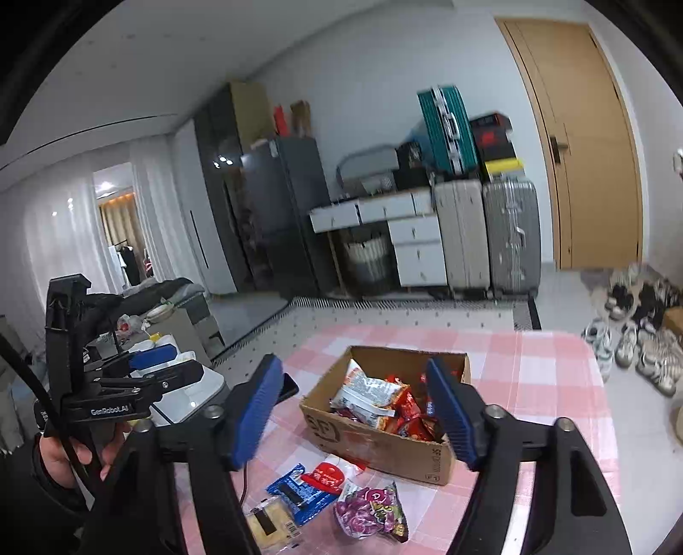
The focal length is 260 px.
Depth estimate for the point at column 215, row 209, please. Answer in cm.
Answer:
Roughly 259.4 centimeters.
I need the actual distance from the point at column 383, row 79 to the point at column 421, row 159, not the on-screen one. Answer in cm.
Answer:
roughly 94.3 centimeters
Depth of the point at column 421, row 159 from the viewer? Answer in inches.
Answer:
It's 59.6 inches away.
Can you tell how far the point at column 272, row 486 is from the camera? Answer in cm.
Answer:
Looks like 28.1 centimeters.
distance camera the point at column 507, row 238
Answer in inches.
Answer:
That's 53.5 inches.
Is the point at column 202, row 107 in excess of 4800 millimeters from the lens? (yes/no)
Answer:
no
